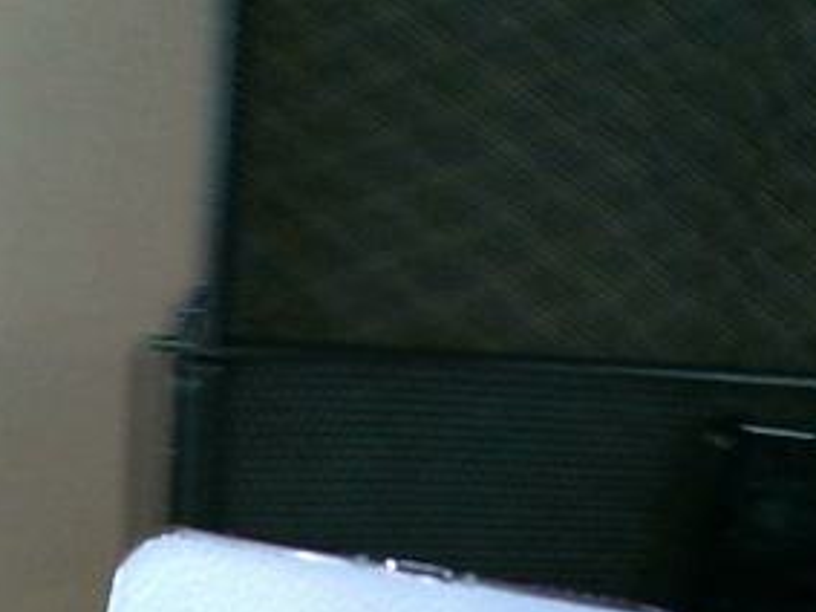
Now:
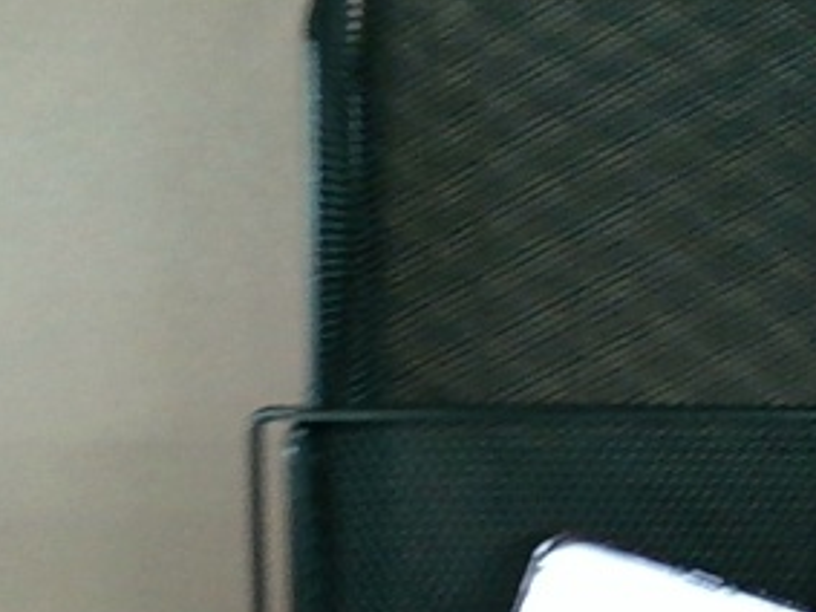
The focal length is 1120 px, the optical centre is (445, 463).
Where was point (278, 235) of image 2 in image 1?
[131, 148]
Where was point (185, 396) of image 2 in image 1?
[24, 309]
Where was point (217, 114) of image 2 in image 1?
[71, 13]
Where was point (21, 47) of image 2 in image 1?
out of view
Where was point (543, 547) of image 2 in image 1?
moved
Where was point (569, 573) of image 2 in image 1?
moved
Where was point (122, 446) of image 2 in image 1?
out of view
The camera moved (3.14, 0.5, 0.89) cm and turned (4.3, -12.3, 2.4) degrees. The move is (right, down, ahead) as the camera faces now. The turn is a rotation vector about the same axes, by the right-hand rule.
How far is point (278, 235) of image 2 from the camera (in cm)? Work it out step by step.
In image 1: (131, 148)
Lens distortion: small
With the camera's turn undone = (131, 148) rotated by (-4.3, 12.3, -2.4) degrees = (372, 255)
Parallax in x = 372 - 278 = 94 px
Pixels from centre = 372 - 445 = -73 px
Depth = (focal length · move right - pixels from centre · move ahead) / parallax = (1120 · 3.14 - (-73) · 0.89) / 94 = (3516.8 - (-64.97)) / 94 = 3581.77 / 94 = 38.1 cm
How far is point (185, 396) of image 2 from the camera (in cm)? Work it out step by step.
In image 1: (24, 309)
Lens distortion: small
With the camera's turn undone = (24, 309) rotated by (-4.3, 12.3, -2.4) degrees = (280, 412)
Parallax in x = 280 - 185 = 95 px
Pixels from centre = 280 - 445 = -165 px
Depth = (focal length · move right - pixels from centre · move ahead) / parallax = (1120 · 3.14 - (-165) · 0.89) / 95 = (3516.8 - (-146.85)) / 95 = 3663.65 / 95 = 38.6 cm
